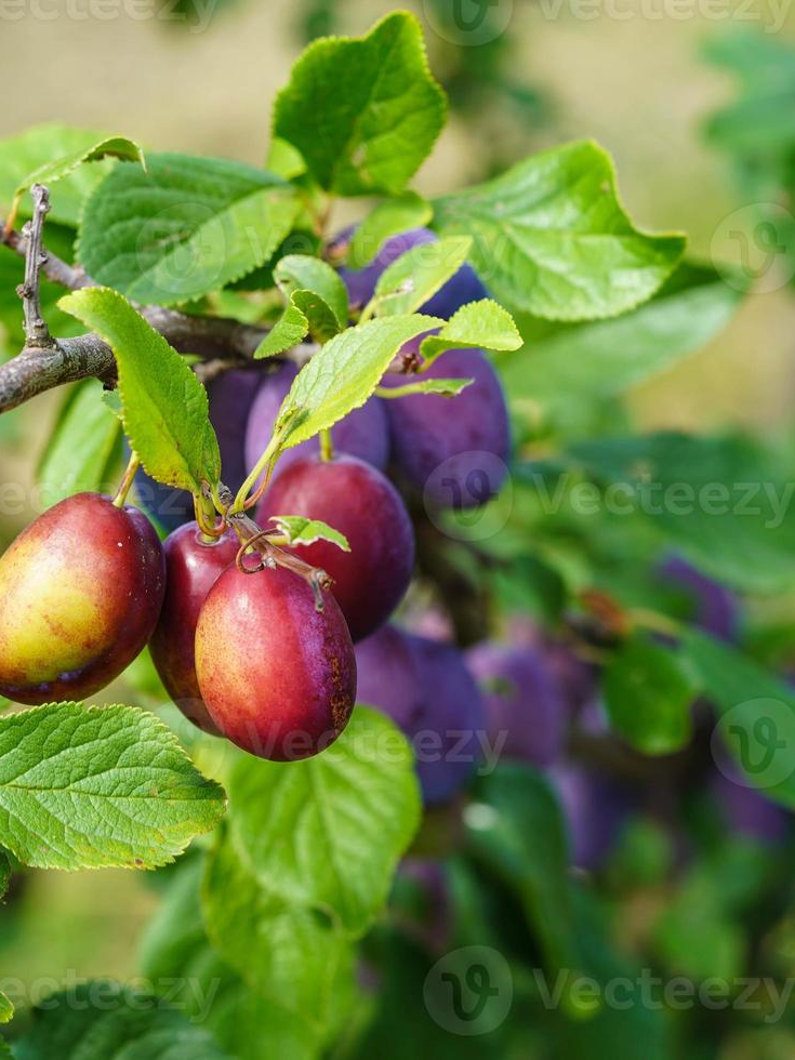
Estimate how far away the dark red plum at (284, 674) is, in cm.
81.3
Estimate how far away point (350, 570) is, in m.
0.872
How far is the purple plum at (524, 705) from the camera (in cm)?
114.0
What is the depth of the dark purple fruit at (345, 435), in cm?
90.5
